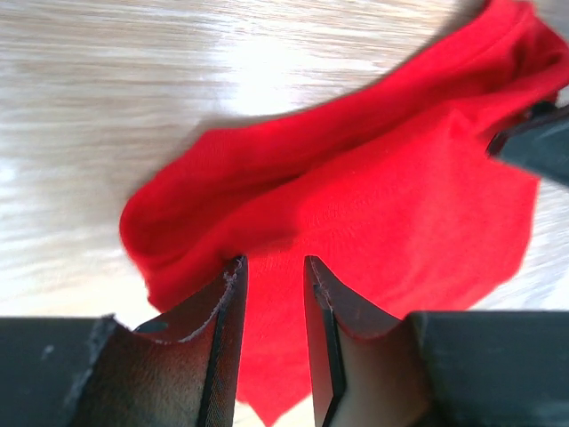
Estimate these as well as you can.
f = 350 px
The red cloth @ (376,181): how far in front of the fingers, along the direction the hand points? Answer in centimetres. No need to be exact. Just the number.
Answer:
4
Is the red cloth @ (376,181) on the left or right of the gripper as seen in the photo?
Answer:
right
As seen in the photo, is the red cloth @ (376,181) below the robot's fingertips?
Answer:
no
